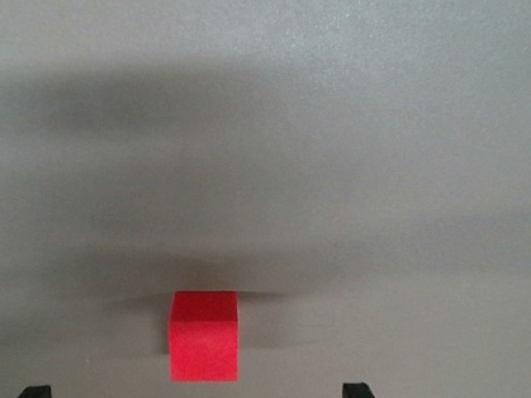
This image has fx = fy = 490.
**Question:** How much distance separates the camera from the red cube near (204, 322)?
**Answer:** About 245 millimeters

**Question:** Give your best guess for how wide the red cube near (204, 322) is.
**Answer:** About 34 millimeters

